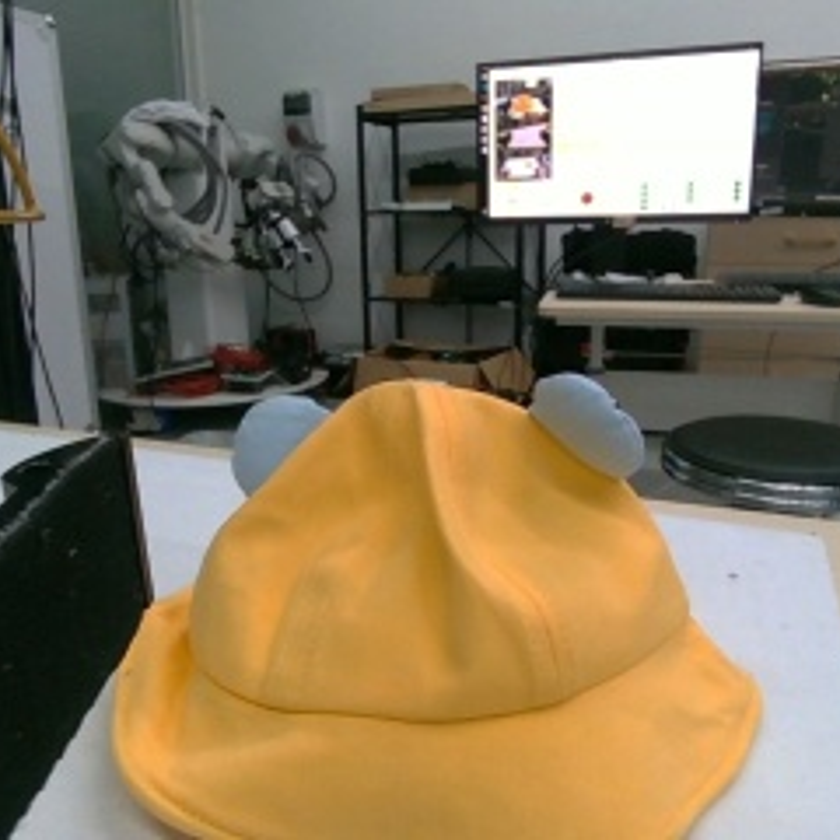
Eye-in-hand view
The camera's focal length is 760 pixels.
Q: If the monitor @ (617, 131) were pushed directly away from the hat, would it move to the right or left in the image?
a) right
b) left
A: a)
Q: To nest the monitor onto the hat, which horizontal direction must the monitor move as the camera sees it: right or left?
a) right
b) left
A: b)
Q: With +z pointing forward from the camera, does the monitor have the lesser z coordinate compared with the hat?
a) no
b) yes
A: a)
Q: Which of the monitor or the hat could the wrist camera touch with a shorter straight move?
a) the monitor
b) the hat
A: b)
